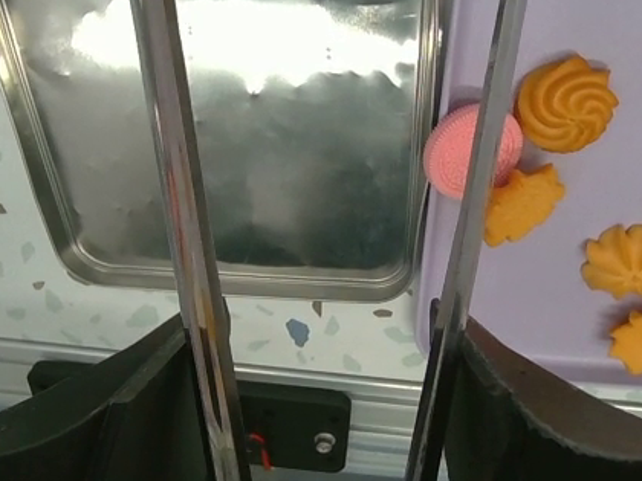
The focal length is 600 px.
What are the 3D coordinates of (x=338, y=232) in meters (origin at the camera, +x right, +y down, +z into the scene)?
(0.009, -0.004, 0.300)

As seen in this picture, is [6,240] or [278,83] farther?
[6,240]

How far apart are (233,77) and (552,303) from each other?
0.645ft

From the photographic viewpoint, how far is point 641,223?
27.3 cm

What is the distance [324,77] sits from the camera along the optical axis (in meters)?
0.253

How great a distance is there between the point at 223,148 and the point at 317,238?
0.213 feet

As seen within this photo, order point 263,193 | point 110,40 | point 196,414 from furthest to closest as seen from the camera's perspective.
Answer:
point 263,193 → point 110,40 → point 196,414

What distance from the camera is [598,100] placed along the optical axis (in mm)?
231

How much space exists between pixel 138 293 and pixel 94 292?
2.6 cm

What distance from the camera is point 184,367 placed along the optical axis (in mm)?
114

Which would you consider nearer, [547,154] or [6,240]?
[547,154]

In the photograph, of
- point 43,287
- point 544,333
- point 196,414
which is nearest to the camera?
point 196,414

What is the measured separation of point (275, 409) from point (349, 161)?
17.9cm

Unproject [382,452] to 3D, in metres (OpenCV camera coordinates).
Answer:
(0.041, 0.139, 0.395)

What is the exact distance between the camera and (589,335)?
0.317 m

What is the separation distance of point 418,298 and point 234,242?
9.8cm

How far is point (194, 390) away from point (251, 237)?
18.9 cm

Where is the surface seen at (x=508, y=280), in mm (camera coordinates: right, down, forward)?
(96, 20, 302)

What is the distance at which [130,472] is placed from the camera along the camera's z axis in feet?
0.288

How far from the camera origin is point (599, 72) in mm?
230

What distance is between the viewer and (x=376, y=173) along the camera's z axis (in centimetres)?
27.8

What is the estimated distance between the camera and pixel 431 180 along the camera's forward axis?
252 mm

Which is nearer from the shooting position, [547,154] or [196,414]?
[196,414]
